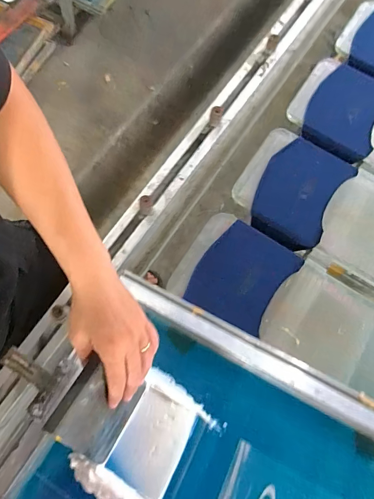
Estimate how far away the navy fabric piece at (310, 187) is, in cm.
65.6
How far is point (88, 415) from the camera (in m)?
0.405
